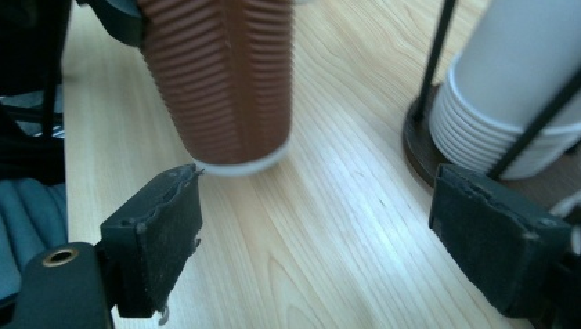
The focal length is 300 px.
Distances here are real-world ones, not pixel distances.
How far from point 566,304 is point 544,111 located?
9.5cm

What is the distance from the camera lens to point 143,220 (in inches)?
2.48

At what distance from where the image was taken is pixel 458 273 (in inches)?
6.63

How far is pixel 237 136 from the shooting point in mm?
146

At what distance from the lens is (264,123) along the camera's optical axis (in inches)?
5.80

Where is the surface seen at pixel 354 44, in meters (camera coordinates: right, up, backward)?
(0.060, 0.112, -0.281)

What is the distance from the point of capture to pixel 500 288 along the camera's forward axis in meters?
0.070

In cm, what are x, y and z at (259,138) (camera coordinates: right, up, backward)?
(-1.6, 1.3, -15.1)

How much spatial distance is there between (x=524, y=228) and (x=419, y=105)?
153 mm

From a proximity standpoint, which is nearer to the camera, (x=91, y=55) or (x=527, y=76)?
(x=527, y=76)

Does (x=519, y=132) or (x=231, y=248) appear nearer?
(x=519, y=132)

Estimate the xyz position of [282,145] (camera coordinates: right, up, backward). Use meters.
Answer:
(-0.004, 0.010, -0.166)

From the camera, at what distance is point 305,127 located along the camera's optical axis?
238mm

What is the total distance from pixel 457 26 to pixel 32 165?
414mm

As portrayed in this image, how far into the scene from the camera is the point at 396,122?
22.9 cm

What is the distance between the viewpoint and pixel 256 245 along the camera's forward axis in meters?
0.193

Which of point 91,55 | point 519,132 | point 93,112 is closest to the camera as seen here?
point 519,132

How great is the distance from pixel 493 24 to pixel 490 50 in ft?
0.037

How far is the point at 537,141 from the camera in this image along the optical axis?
14.8 cm

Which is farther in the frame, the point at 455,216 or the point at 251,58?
the point at 251,58

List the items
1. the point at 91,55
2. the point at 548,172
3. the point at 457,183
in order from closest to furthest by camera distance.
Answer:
the point at 457,183
the point at 548,172
the point at 91,55

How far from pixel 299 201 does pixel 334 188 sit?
25mm

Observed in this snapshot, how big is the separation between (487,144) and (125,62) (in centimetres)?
33.4
